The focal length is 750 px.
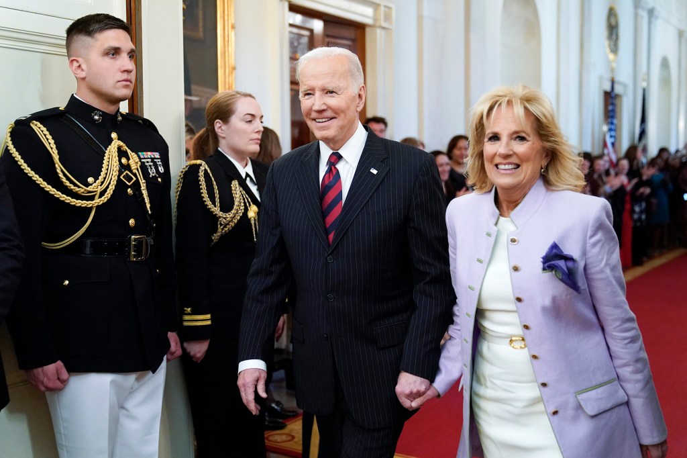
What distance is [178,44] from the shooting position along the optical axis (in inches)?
120

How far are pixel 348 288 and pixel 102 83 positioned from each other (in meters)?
1.04

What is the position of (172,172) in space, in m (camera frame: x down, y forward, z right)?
(-0.23, 3.09, -0.70)

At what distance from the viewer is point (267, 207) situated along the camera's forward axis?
235cm

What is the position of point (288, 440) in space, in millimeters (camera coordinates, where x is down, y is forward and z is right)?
(1104, 3922, -289)

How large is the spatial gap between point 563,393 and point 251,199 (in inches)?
66.6

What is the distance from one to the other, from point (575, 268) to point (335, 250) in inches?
26.2

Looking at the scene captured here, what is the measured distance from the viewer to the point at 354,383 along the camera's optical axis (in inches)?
85.0

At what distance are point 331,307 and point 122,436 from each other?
93cm

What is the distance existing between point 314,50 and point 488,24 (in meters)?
7.44

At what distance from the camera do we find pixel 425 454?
3.75m

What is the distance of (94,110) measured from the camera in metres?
2.45

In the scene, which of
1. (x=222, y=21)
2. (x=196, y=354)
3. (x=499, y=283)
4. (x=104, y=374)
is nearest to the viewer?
(x=499, y=283)

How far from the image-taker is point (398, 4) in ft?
24.0

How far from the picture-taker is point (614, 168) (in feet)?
42.2

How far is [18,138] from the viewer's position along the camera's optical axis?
2289mm

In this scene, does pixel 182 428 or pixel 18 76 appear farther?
pixel 182 428

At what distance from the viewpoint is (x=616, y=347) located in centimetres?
192

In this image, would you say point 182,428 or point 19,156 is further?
point 182,428

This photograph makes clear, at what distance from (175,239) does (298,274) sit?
895mm

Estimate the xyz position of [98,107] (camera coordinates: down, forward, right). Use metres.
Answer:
(-0.40, 2.46, -0.80)

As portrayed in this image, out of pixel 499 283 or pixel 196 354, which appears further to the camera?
pixel 196 354

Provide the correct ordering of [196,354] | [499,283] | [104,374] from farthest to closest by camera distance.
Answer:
[196,354]
[104,374]
[499,283]
